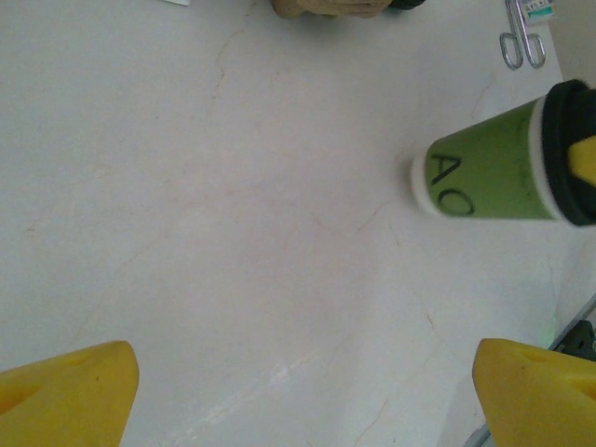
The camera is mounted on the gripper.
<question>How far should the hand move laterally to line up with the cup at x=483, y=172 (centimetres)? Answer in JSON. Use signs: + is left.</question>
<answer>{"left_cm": -11.9}</answer>
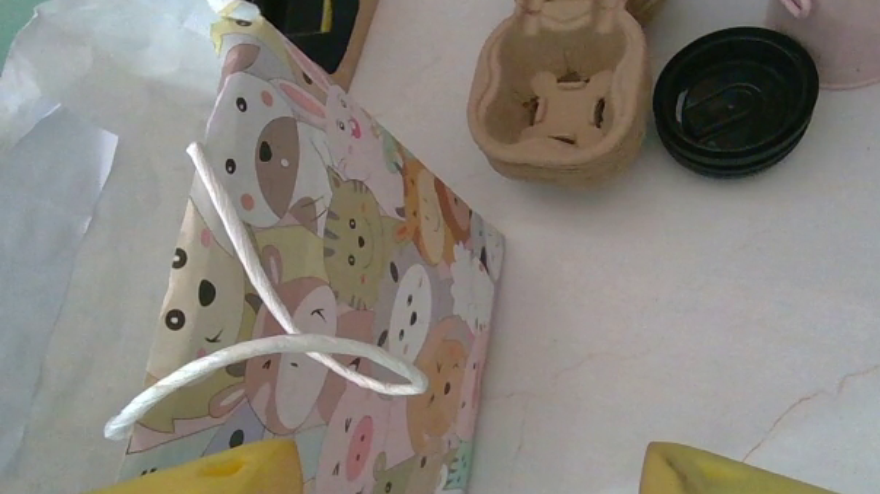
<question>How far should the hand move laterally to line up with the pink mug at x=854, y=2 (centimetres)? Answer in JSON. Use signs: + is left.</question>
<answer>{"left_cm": -19.7}</answer>
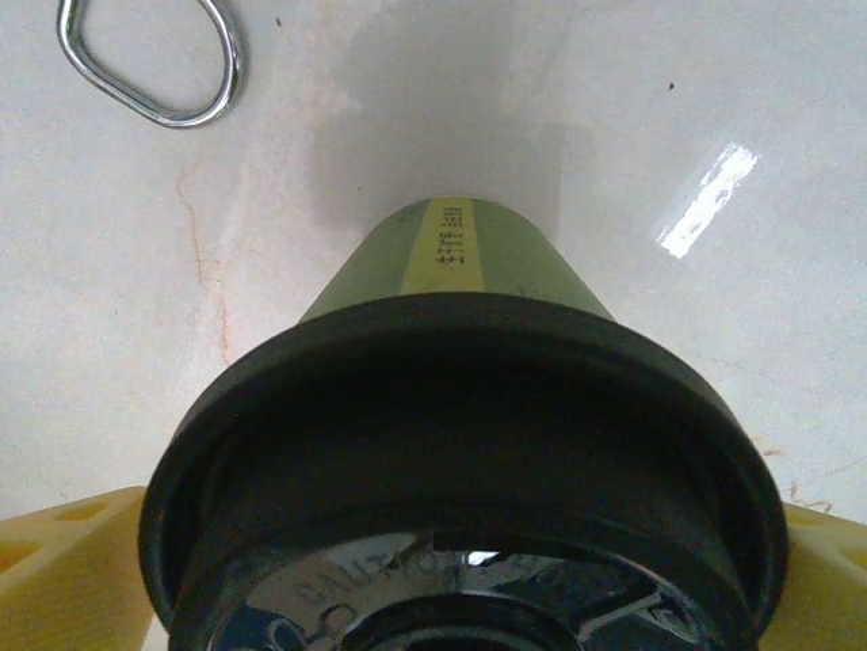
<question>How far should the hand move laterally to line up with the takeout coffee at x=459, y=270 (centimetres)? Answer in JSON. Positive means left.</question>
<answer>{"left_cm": -0.3}</answer>
